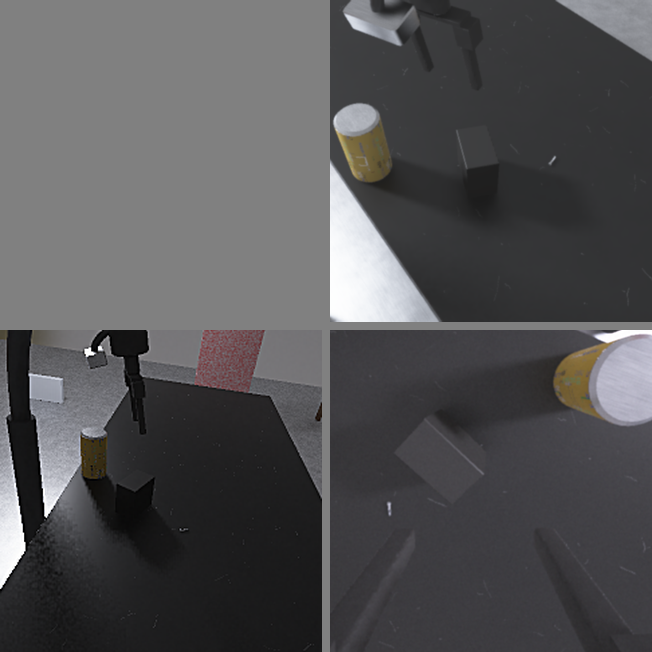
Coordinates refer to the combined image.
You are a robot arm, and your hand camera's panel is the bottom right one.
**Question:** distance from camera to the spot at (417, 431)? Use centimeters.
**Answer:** I'd say 23.1 cm.

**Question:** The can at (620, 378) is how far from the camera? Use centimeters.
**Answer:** Maybe 16.9 cm.

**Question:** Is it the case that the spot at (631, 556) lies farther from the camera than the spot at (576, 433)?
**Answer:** yes

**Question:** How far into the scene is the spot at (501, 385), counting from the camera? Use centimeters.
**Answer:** I'd estimate 28.3 cm.

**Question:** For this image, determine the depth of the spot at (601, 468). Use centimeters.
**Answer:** About 32.8 cm from the camera.

